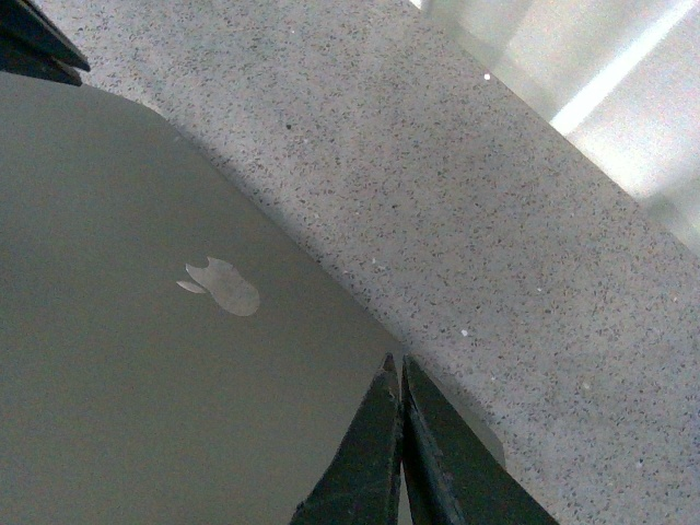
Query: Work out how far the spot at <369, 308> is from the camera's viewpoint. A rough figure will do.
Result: Close to 27 centimetres.
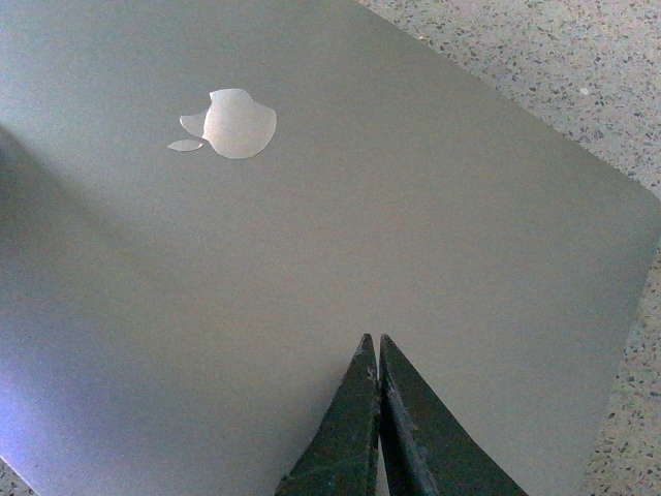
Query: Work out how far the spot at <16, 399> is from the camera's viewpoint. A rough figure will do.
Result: Close to 10 centimetres.
